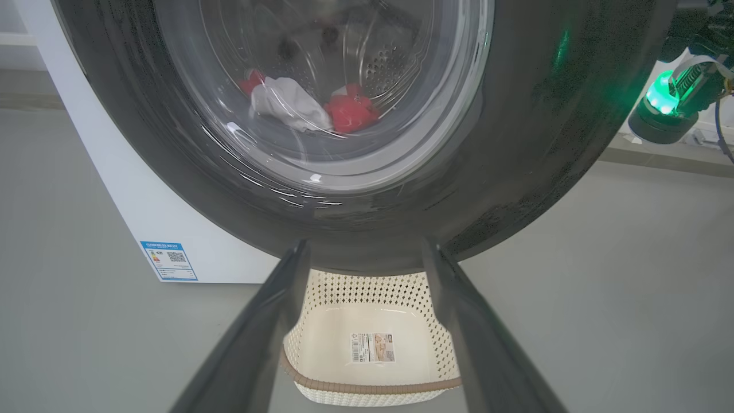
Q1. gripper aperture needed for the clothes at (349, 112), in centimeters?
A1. 6.5 cm

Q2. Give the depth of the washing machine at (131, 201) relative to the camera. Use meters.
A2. 0.411 m

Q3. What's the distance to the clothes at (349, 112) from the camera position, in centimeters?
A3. 42.8 cm

